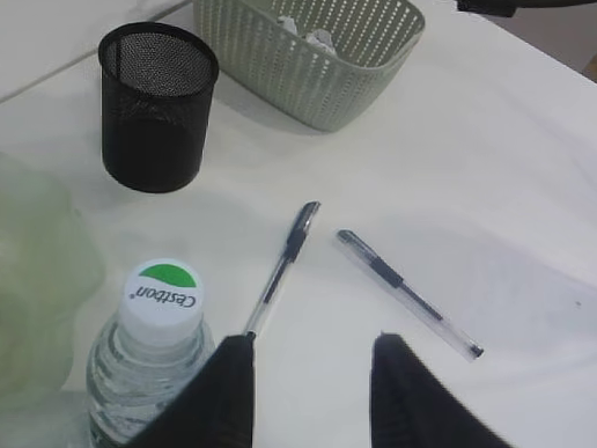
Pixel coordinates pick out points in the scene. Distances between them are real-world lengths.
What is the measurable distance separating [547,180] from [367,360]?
12.93 inches

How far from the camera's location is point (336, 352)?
0.426m

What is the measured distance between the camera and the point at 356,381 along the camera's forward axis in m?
0.417

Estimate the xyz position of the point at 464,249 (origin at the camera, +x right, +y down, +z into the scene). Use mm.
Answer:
(154, 24, 525)

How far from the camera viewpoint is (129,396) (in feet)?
0.806

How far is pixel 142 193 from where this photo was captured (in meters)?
0.464

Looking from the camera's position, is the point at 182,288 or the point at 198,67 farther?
the point at 198,67

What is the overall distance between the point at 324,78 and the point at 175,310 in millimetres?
339

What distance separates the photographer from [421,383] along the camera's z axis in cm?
9.5

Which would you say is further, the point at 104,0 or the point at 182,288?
the point at 104,0

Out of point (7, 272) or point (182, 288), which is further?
point (7, 272)

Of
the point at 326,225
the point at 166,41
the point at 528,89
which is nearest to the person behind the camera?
the point at 166,41

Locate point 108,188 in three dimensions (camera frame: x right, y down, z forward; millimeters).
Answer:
(-152, -29, 459)

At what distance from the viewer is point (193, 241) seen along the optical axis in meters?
0.451

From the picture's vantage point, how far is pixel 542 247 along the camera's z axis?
1.823ft

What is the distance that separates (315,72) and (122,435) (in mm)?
346

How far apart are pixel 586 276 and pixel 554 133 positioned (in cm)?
20.5

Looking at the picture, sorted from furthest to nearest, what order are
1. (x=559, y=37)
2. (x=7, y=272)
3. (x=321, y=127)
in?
(x=559, y=37) → (x=321, y=127) → (x=7, y=272)

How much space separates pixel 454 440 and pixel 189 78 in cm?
41.7

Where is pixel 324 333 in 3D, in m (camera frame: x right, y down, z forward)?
(0.020, 0.084, 0.433)

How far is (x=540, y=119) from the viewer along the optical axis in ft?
2.254

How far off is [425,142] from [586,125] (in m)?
0.247

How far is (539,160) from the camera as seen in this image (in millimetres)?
638
